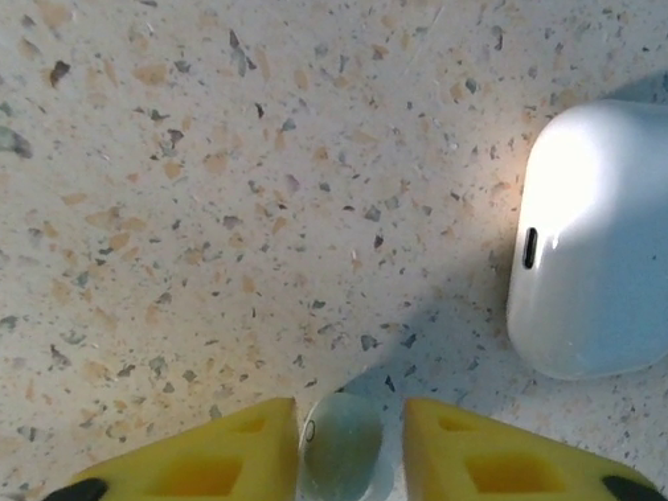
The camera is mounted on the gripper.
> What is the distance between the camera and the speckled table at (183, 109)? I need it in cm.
8.0 centimeters
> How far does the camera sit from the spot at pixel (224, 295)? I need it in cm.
9.1 centimeters
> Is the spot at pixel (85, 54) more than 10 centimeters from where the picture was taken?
no
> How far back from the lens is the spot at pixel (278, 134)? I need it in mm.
87 millimeters
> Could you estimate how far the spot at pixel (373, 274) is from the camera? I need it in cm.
10.2 centimeters
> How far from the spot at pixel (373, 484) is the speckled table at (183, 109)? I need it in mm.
88 millimeters
